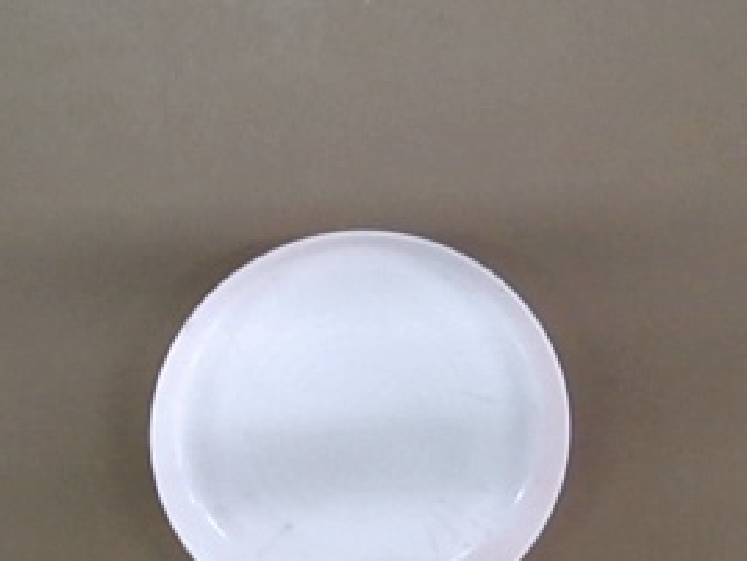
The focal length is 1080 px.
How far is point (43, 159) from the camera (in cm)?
45.3
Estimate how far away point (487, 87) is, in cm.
46.6
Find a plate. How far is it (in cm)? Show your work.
Position in the image: (362, 401)
Opposite edges: (151, 431), (567, 431)
Size in pixels = 567 - 151 = 416 px
True size ≈ 18.5 cm
Depth = focal length * true size / size in pixels = 1080 * 18.5 / 416 = 48.0 cm
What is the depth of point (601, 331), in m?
0.49
